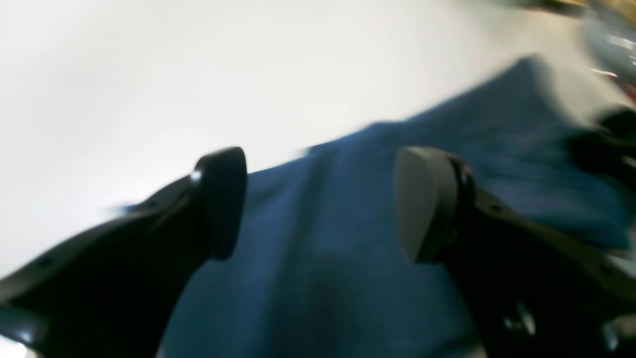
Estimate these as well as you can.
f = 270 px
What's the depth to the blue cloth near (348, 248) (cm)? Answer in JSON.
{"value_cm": 21.3}
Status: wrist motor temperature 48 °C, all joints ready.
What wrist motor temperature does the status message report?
48 °C
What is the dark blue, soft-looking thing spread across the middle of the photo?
A piece of cloth
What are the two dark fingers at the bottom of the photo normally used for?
Gripping and holding objects
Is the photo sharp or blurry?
The photo is blurry, with soft edges throughout.
